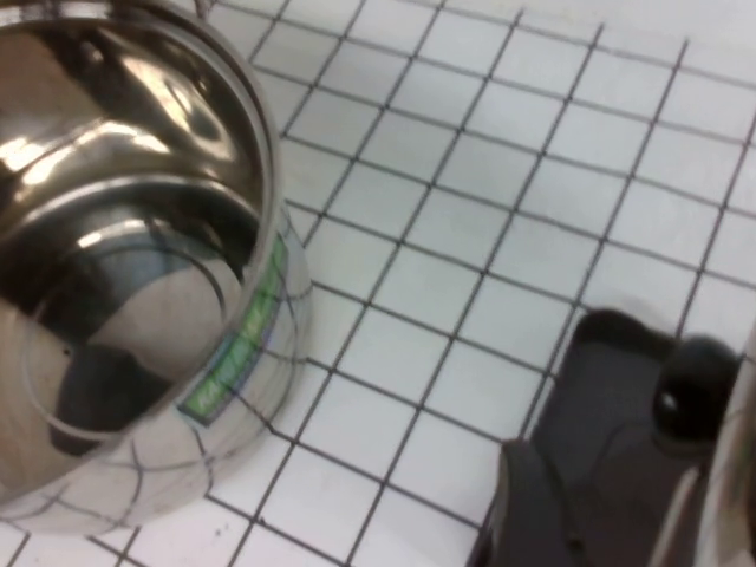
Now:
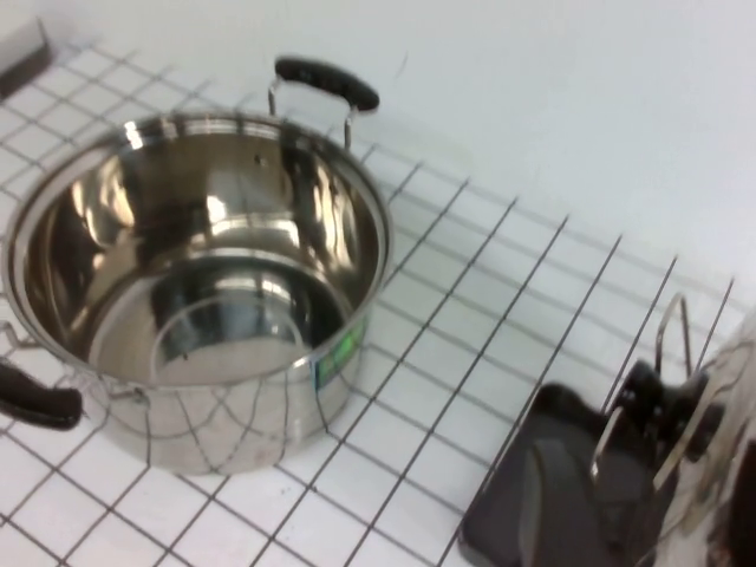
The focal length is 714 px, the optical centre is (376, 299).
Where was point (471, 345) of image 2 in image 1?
[470, 260]
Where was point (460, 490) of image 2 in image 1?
[471, 491]
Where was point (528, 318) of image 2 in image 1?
[553, 201]
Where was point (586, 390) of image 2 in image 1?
[649, 305]
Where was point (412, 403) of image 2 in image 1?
[391, 366]
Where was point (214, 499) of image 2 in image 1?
[126, 557]
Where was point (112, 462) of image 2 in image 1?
out of view
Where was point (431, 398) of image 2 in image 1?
[418, 354]
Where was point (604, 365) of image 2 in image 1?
[676, 256]
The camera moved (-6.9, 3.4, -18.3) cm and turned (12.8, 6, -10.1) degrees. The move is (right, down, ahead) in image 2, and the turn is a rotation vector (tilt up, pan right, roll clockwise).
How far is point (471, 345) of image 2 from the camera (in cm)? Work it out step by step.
Same point in image 1: (470, 260)
Lens distortion: small
Without the rotation = (470, 260) rotated by (-12.8, -6, 10.1) degrees = (387, 430)
Shift in y = 430 − 345 = 85 px
Pixels from centre = 430 − 299 = 131 px
Depth = (focal length × move down − pixels from centre × move ahead) / shift = (714 × 3.4 − 131 × (-18.3)) / 85 = (2427.6 − (-2397.3)) / 85 = 4824.9 / 85 = 56.8 cm
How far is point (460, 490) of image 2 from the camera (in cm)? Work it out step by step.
Same point in image 1: (471, 491)
Lens distortion: small
Without the rotation = (471, 491) rotated by (-12.8, -6, 10.1) degrees = (348, 682)
Shift in y = 682 − 490 = 192 px
Pixels from centre = 682 − 299 = 383 px
Depth = (focal length × move down − pixels from centre × move ahead) / shift = (714 × 3.4 − 383 × (-18.3)) / 192 = (2427.6 − (-7008.9)) / 192 = 9436.5 / 192 = 49.1 cm
